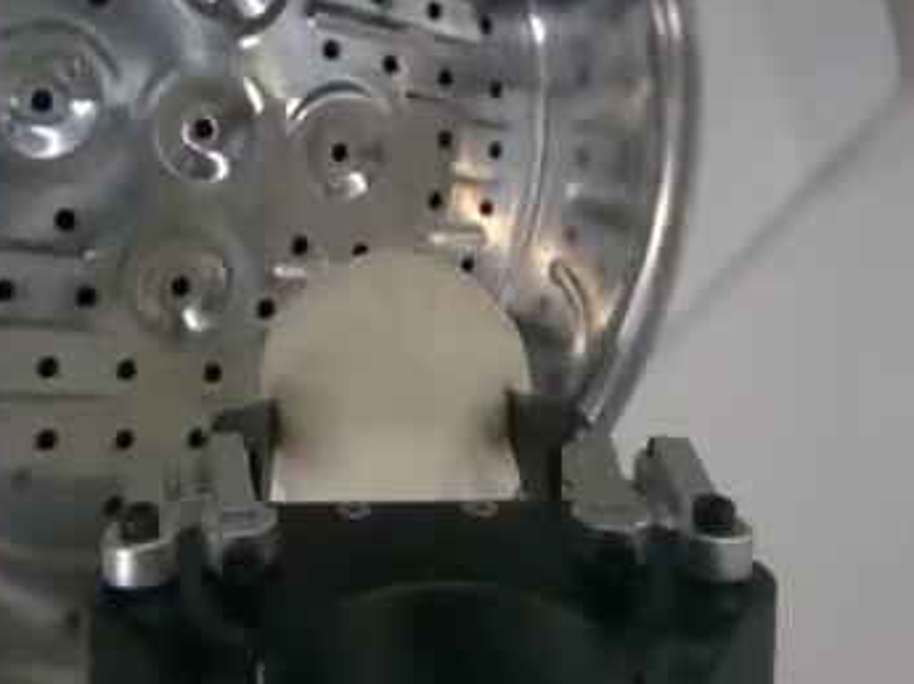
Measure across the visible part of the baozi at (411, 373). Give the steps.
True size: about 7.3 cm
Edge pixels: (260, 373), (528, 373)
Size in pixels = 528 - 260 = 268 px
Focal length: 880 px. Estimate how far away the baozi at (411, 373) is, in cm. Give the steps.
Depth = focal length * true size / size in pixels = 880 * 7.3 / 268 = 24.0 cm
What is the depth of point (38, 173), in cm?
25.6
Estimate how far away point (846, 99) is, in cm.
68.8
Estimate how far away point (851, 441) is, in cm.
48.5
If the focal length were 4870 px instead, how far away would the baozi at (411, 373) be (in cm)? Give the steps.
Depth = focal length * true size / size in pixels = 4870 * 7.3 / 268 = 132.7 cm
